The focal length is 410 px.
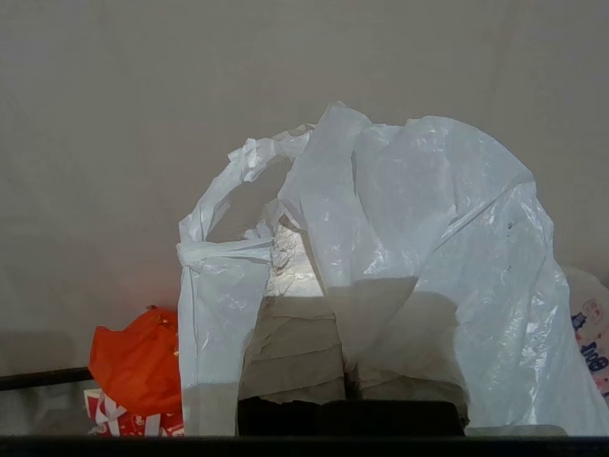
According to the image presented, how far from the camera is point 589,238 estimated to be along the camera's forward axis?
87.1 cm

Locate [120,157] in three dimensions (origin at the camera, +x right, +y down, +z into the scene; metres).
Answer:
(-0.280, -0.108, 0.614)

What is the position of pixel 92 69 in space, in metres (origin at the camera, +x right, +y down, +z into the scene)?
(-0.277, -0.207, 0.524)

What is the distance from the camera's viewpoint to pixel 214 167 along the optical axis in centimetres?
64.5

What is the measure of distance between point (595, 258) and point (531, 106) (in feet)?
1.564

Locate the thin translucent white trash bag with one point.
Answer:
(424, 209)

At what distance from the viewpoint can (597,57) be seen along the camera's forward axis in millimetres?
598

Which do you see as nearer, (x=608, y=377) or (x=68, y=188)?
(x=68, y=188)

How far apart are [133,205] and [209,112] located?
0.217 metres

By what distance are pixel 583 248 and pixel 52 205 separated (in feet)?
3.405

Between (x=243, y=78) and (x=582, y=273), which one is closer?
(x=243, y=78)

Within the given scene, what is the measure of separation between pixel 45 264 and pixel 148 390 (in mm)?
304

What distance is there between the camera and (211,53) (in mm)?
529

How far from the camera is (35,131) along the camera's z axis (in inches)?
22.43

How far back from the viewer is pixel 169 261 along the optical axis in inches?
30.43

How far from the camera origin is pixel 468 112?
24.87 inches

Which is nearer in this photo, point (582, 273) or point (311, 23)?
point (311, 23)

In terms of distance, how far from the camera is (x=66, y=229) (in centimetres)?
69.2
